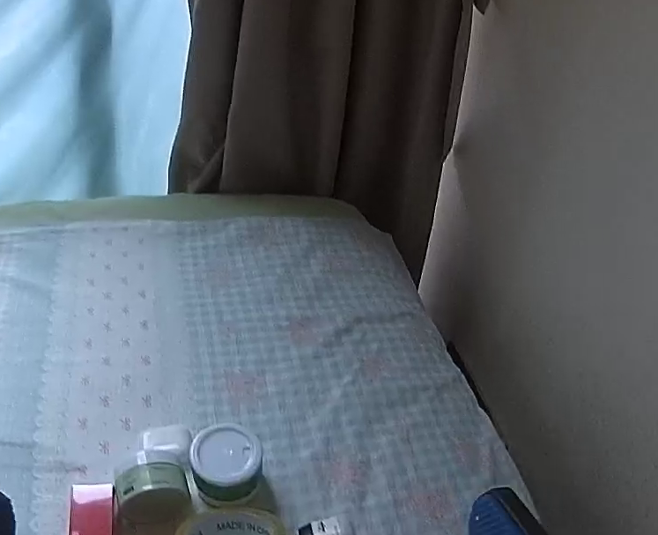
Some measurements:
How far is the surface at (272, 407) from me, looking through this camera?
Answer:
23.1 inches.
I want to know how far the surface at (586, 330) is from the camera.
Answer:
26.2 inches.
Straight-line distance, the surface at (646, 90) to the surface at (544, 394)?
Answer:
17.6 inches.
Estimate depth: the surface at (151, 64).
Answer:
38.6 inches.
